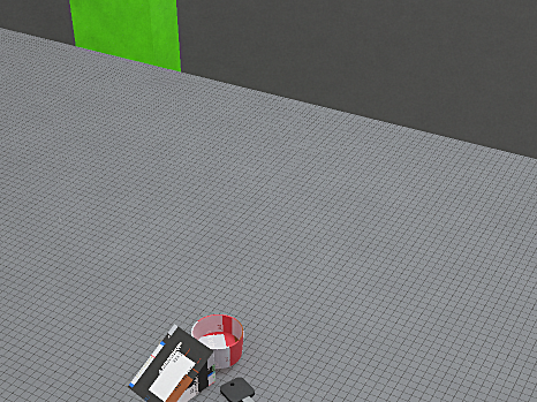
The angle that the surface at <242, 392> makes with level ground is 1 degree.
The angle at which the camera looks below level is 34 degrees.
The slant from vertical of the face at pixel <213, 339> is 89 degrees.
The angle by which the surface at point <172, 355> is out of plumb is 59 degrees.
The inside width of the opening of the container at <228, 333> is 45 mm.
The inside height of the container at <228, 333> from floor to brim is 20 mm.
